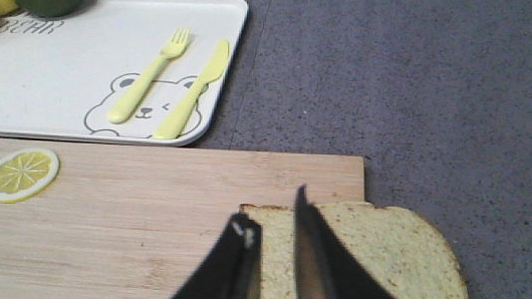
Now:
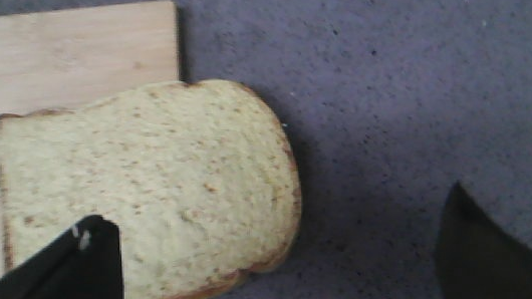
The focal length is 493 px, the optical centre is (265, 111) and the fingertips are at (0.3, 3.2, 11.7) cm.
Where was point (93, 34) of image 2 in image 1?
[305, 169]
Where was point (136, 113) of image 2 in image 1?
[337, 219]
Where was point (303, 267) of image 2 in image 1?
out of view
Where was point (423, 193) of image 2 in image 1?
out of view
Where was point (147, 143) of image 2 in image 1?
[345, 241]
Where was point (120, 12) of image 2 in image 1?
[324, 159]
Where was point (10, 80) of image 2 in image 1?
[247, 188]
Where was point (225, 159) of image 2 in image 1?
[405, 264]
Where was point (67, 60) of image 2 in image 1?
[285, 183]
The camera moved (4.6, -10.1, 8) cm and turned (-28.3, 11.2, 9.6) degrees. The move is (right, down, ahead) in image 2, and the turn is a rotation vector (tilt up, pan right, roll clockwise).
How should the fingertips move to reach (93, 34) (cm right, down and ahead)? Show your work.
Same point in image 1: (305, 169)
Lens distortion: small
Without the rotation = (305, 169) rotated by (28.3, -11.2, -9.6) degrees = (194, -84)
Shift in y = -84 - 34 = -118 px
Pixels from centre = -84 - 111 = -195 px
Depth = (focal length * move down - pixels from centre * move ahead) / shift = (493 * (-10.1) - (-195) * 8) / (-118) = (-4979.3 - (-1560)) / (-118) = -3419.3 / (-118) = 29.0 cm
Right of the camera = (x - centre x) * depth / focal length = (93 - 265) * 29.0 / 493 = -10.1 cm
Down from the camera = (y - centre y) * depth / focal length = (34 - 111) * 29.0 / 493 = -4.5 cm
Offset = (right, down, depth) - fingertips = (-10.1, -4.5, 29.0) - (0.3, 3.2, 11.7) = (-10.4, -7.7, 17.3) cm
Between the fingers? no
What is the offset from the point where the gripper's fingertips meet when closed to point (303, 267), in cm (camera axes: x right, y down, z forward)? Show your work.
Same point in image 1: out of view, so can't triangulate
Estimated depth ~ 26.8 cm
Right of the camera = (x - centre x) * depth / focal length = (303 - 265) * 26.8 / 493 = 2.1 cm
Down from the camera = (y - centre y) * depth / focal length = (267 - 111) * 26.8 / 493 = 8.5 cm
Offset = (right, down, depth) - fingertips = (2.1, 8.5, 26.8) - (0.3, 3.2, 11.7) = (1.8, 5.3, 15.1) cm
Between the fingers? no
